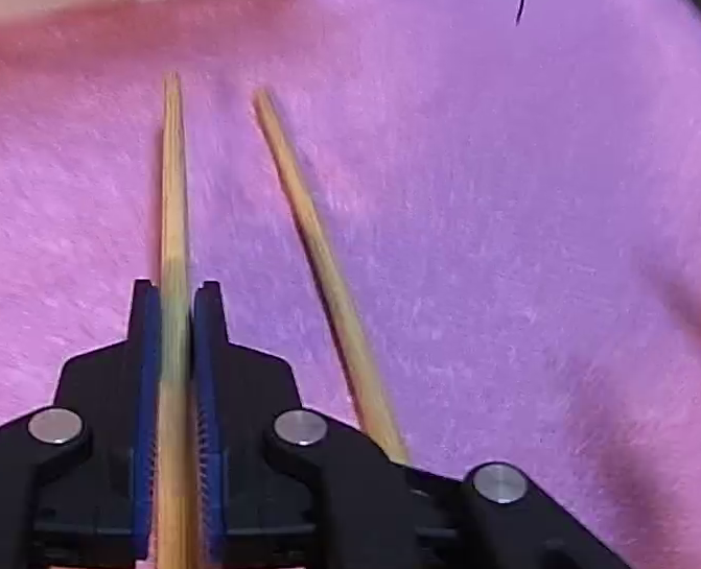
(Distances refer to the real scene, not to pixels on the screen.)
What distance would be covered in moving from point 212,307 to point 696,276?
0.178 metres

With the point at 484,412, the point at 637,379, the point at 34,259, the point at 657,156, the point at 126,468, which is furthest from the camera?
the point at 657,156

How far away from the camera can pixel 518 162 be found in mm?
199

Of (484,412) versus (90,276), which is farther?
(484,412)

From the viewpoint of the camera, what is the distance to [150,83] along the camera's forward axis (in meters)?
0.165

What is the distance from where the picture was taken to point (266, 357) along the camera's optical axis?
3.97 inches

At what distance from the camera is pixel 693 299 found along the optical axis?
7.97 inches

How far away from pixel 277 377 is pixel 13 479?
0.042m

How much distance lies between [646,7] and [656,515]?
9.41 inches

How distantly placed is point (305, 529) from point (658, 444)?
14.0 centimetres

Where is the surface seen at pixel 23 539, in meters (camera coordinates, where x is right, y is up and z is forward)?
(-0.033, -0.030, 0.060)

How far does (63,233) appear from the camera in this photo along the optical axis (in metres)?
0.139

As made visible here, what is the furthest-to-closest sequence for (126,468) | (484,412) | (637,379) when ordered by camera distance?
1. (637,379)
2. (484,412)
3. (126,468)

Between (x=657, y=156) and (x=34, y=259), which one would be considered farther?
(x=657, y=156)

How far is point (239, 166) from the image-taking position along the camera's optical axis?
0.163 meters

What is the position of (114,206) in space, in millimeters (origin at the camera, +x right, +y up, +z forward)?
(-56, 18, 146)

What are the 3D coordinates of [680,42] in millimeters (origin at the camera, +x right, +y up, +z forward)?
(175, 107, 281)

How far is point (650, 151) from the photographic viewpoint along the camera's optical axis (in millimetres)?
228

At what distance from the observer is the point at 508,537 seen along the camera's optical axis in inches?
2.76

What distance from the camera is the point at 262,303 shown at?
0.490ft

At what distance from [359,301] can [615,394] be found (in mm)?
83

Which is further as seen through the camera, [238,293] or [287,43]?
[287,43]

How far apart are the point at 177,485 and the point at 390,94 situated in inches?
5.08
